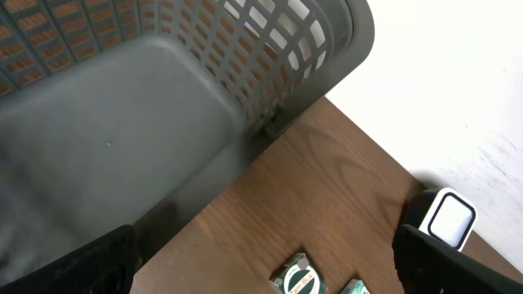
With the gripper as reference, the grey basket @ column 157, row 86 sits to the left.
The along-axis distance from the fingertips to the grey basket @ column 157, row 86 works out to 320 mm.
